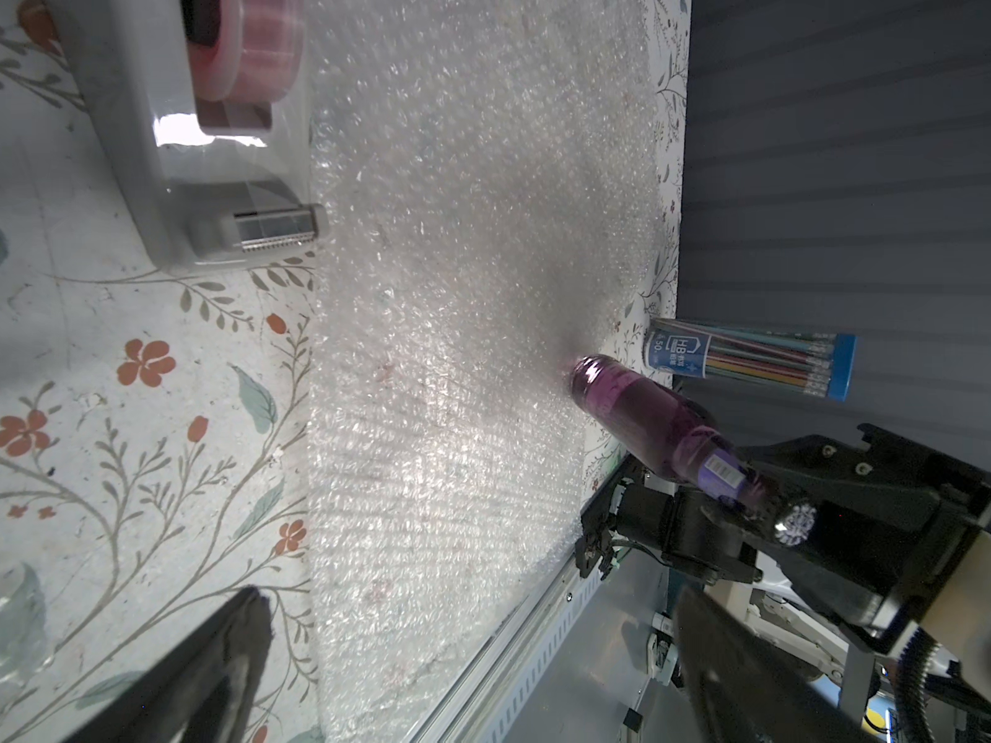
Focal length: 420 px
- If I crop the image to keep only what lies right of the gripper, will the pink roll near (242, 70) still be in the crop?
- no
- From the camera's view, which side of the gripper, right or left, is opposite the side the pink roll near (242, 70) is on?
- right
